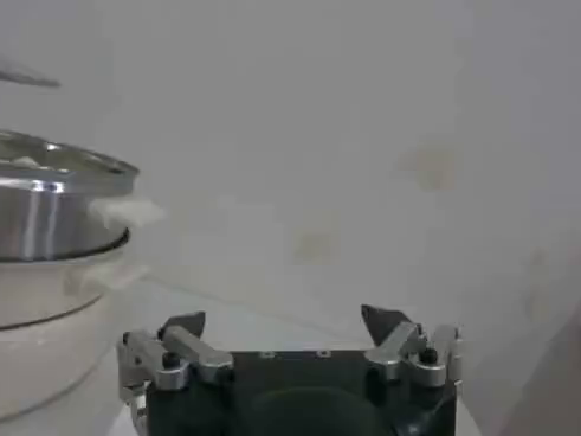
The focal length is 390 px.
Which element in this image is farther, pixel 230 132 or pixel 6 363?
pixel 230 132

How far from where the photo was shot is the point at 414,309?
671 mm

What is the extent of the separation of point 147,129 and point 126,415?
483mm

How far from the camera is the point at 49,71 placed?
660mm

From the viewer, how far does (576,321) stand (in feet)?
2.12

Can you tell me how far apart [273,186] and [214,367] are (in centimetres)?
54.7

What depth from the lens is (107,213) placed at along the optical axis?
31.9 centimetres

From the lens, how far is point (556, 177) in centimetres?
61.9

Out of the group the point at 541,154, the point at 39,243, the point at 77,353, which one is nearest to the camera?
the point at 39,243

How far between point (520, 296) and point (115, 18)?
2.711 ft

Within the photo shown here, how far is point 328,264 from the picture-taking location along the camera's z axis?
2.201 feet

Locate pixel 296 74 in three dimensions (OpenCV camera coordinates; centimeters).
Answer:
(0.8, -23.2, 62.9)

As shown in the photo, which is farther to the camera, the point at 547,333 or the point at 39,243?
the point at 547,333

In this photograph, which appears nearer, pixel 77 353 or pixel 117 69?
pixel 77 353

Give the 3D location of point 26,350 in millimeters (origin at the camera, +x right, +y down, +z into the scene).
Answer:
(-217, 109, 300)

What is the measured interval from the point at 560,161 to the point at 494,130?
111mm

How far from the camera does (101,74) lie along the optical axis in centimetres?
65.9

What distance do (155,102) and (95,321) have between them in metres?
0.43

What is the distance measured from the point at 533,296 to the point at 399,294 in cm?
21.4

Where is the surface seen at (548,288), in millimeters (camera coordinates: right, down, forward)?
(419, 115, 646)

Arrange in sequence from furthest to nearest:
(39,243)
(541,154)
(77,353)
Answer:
(541,154), (77,353), (39,243)

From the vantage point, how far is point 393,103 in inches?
24.51

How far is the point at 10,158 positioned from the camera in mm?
469
